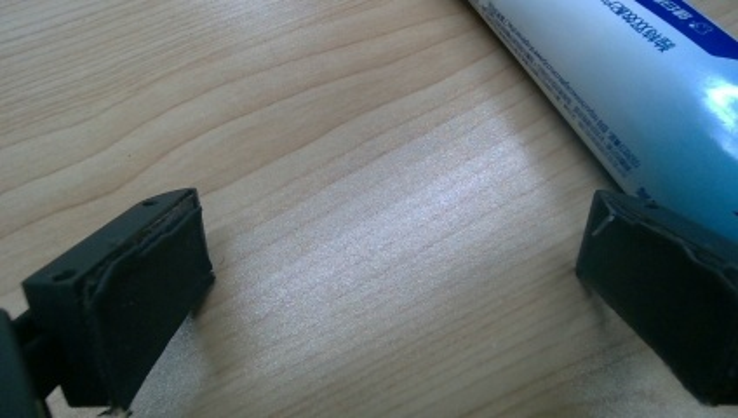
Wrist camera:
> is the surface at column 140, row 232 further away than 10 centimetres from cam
No
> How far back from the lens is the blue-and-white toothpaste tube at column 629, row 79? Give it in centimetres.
I'd say 9.1 centimetres.
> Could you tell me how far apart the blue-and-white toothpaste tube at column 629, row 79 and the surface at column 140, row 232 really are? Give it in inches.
Just about 4.4 inches.
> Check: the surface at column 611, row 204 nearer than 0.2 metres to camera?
Yes
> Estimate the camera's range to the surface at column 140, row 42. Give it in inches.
Estimated at 5.0 inches.
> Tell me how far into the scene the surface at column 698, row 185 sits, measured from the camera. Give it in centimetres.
About 8.1 centimetres.
